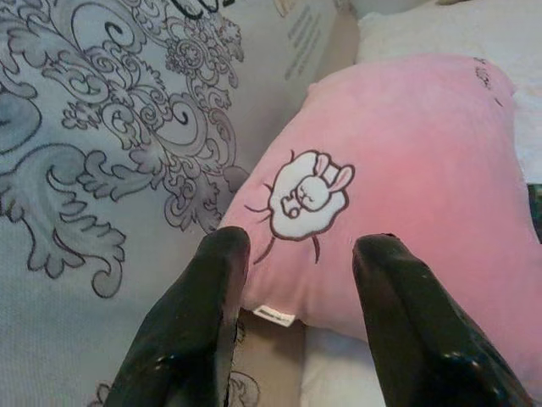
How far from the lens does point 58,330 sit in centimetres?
18.7

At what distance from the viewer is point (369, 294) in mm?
88

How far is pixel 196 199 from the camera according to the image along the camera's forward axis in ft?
1.003

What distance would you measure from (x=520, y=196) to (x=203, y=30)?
0.342 m

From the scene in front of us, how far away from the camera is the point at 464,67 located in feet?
1.148

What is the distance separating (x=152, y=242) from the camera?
256 mm

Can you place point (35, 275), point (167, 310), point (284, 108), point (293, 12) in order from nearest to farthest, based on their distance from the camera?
point (167, 310) → point (35, 275) → point (284, 108) → point (293, 12)

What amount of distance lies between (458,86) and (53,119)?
13.02 inches

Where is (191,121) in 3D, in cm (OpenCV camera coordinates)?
(-7.6, -7.7, 32.2)

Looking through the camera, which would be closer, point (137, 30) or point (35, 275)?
point (35, 275)

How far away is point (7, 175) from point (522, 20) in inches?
33.06

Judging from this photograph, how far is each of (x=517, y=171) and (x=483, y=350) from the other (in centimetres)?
25.8

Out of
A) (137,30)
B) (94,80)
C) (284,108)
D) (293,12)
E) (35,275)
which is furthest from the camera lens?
(293,12)

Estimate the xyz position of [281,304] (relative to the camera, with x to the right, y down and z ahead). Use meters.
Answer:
(0.007, 0.076, 0.256)

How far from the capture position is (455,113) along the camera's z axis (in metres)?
0.283

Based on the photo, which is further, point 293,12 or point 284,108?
point 293,12

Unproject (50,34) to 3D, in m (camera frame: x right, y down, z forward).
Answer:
(-0.148, -0.113, 0.226)

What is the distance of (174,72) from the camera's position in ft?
1.046

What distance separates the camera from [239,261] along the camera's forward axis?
9.1cm

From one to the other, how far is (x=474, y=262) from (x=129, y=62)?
294 mm

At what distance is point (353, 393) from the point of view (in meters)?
0.257

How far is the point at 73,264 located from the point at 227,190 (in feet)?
0.560

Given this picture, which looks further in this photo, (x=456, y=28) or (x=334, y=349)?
(x=456, y=28)
